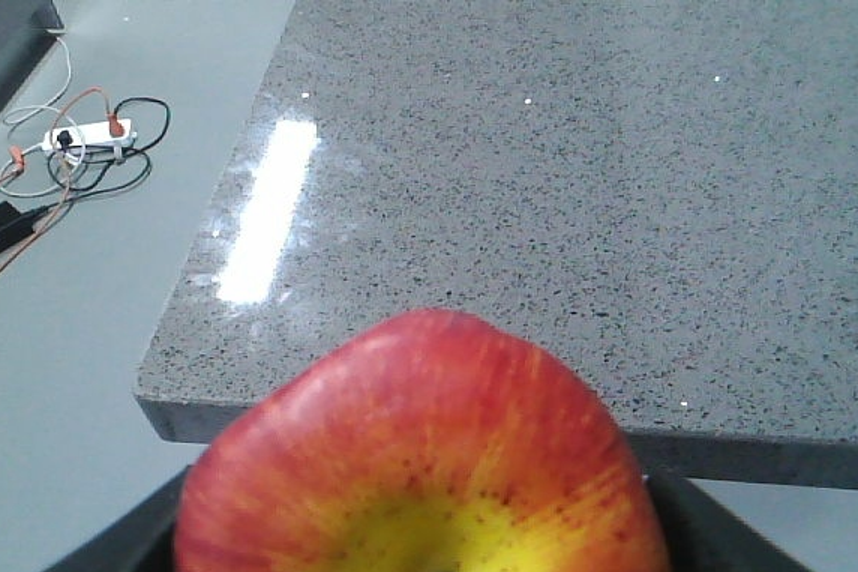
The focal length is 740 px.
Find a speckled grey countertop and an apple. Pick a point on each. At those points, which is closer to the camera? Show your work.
Speckled grey countertop: pixel (590, 197), depth ≈ 42.2 cm
Apple: pixel (426, 526), depth ≈ 9.3 cm
Compare the depths: 9.3 < 42.2
Closer to the camera: apple
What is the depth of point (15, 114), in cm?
200.2
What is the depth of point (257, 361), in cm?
35.6
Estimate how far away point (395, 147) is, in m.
0.458
